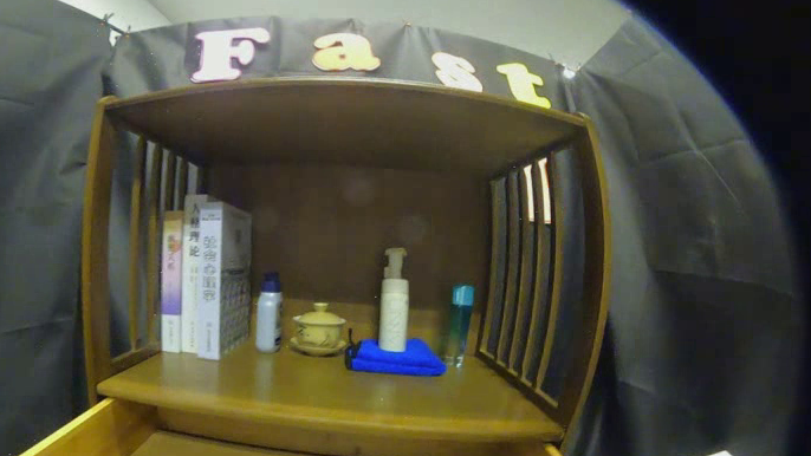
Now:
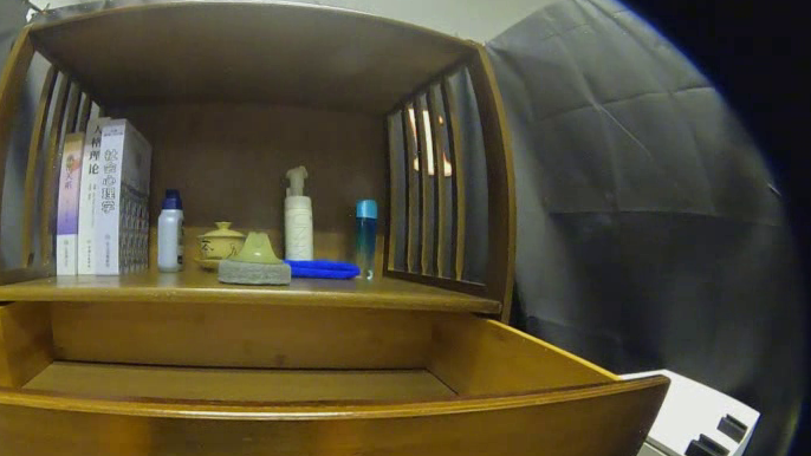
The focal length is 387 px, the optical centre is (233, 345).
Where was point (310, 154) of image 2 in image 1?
[411, 220]
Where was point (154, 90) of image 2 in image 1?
[249, 153]
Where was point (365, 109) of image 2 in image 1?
[469, 173]
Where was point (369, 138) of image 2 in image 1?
[472, 205]
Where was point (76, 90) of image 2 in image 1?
[170, 156]
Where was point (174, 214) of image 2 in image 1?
[273, 297]
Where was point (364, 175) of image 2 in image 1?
[465, 245]
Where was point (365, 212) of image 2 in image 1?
[462, 298]
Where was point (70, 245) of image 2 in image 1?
[174, 324]
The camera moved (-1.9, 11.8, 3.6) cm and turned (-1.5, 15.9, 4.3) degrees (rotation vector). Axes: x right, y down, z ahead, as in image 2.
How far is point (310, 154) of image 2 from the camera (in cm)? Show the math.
Match in image 1: (411, 220)
Lens distortion: too large to triangulate
Estimated depth ~ 59.5 cm
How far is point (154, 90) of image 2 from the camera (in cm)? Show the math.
Match in image 1: (249, 153)
Lens distortion: too large to triangulate
Estimated depth ~ 49.6 cm
